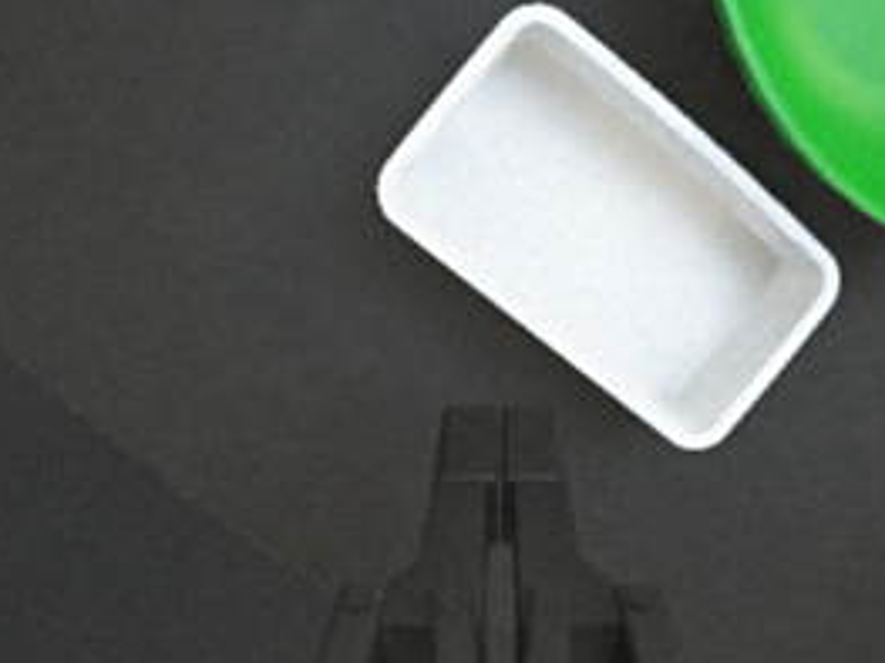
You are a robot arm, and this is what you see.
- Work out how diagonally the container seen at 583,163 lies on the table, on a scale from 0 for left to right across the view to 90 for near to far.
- 38°
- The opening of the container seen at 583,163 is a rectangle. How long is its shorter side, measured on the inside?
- 6.0 cm
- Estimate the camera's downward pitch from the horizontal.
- 76°
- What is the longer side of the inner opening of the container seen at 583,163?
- 11.0 cm
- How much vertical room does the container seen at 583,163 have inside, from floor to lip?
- 3.4 cm
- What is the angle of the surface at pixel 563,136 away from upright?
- 90°
